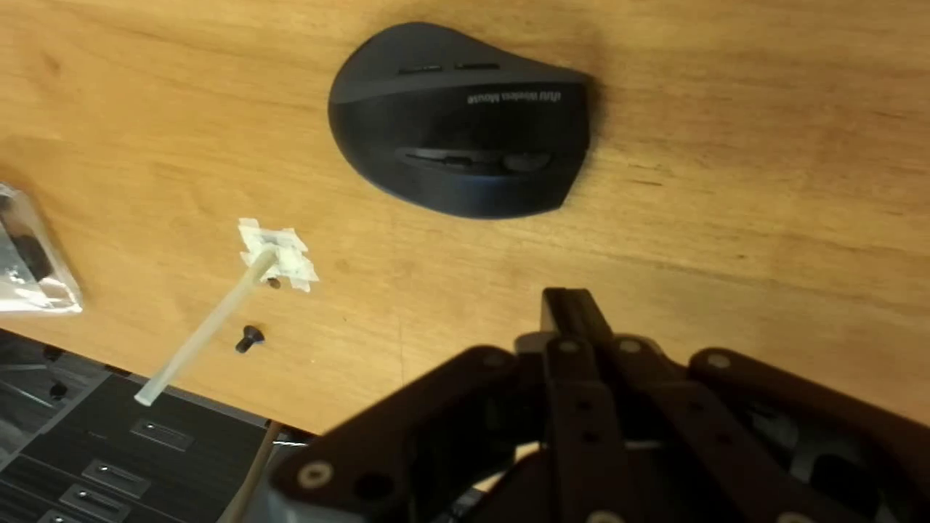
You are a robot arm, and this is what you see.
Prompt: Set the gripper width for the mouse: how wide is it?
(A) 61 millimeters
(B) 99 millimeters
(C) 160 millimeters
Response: (A)

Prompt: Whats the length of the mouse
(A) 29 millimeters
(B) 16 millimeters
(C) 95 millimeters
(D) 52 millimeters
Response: (C)

